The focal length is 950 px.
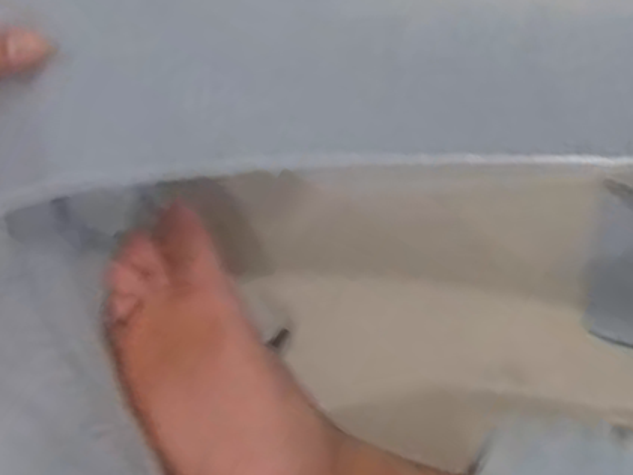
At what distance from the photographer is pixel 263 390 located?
52.5cm

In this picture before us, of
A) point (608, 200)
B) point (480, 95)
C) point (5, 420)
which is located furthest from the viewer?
point (608, 200)

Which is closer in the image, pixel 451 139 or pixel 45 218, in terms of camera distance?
pixel 451 139

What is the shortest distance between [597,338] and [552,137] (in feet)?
0.929

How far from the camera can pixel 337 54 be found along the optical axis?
0.396 metres

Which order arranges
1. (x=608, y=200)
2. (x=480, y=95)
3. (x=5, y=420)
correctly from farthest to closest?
(x=608, y=200) > (x=5, y=420) > (x=480, y=95)

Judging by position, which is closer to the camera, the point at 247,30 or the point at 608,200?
the point at 247,30

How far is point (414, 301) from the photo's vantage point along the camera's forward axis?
0.648 m

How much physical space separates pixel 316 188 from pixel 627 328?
22.0 cm

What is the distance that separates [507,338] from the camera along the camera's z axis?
64.3 centimetres

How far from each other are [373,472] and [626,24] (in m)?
0.296

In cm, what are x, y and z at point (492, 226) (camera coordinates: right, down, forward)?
(11.8, -0.8, 64.1)

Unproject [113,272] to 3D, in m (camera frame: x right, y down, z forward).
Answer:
(-0.112, 0.019, 0.527)

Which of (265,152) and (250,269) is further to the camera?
(250,269)

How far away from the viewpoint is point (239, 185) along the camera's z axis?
0.629 metres

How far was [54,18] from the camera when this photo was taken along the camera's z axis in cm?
39.9

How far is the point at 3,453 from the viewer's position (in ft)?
1.648

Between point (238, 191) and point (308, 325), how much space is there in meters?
0.102

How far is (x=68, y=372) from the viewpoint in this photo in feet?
1.640

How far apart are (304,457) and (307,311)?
0.454 ft

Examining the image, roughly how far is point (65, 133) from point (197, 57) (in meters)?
0.067

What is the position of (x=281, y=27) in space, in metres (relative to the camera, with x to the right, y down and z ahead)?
(-0.015, -0.090, 0.398)

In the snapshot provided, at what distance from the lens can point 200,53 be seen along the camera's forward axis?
40.5 centimetres
